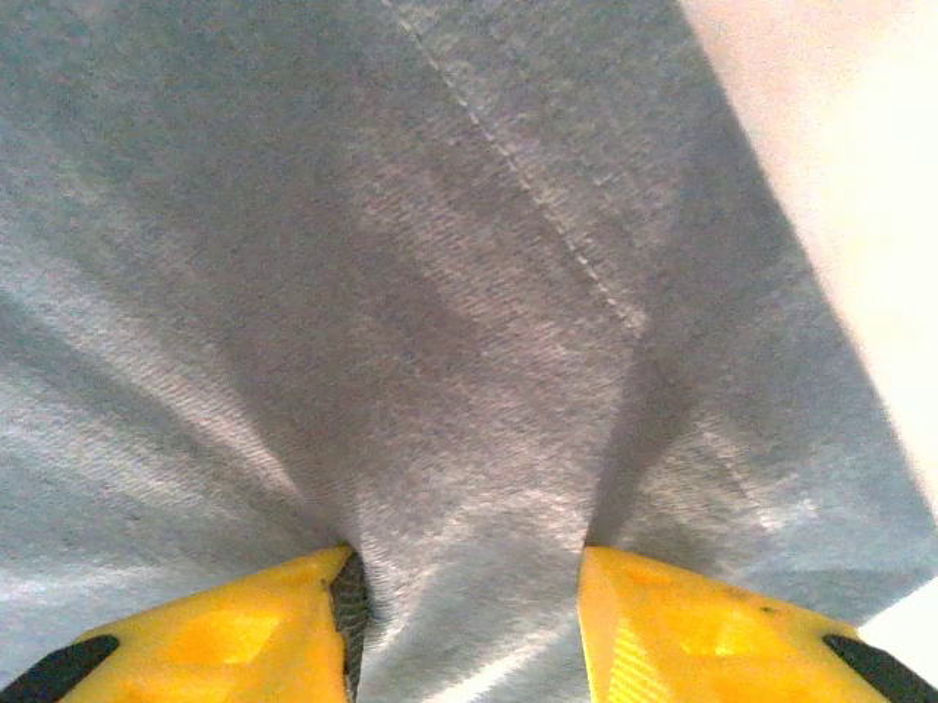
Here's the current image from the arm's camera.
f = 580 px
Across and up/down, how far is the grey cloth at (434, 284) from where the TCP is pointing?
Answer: Left by 0.005 m, up by 0.050 m.
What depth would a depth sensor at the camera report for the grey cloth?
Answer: 0.068 m.
